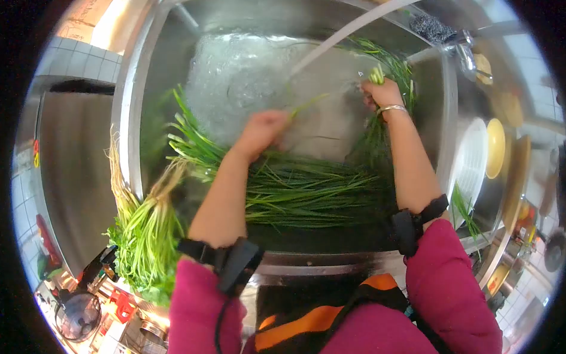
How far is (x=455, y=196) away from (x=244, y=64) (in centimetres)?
68.7

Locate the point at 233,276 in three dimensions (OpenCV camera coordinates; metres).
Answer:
(-0.056, 0.108, 0.175)

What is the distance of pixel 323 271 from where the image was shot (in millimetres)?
276

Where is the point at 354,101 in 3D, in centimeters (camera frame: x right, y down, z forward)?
(14.7, -16.0, 34.4)

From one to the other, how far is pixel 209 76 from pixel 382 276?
46.3 cm

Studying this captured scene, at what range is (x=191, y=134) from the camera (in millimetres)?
318

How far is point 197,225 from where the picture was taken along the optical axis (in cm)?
22.2

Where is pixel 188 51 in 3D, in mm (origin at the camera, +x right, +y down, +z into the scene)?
(-199, -260, 276)

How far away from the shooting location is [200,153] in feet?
1.074

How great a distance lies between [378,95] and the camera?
0.284 metres

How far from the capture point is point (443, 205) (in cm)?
21.3

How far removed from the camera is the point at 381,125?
12.73 inches

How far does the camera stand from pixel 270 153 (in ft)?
1.127

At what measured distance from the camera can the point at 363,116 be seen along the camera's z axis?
1.187 ft
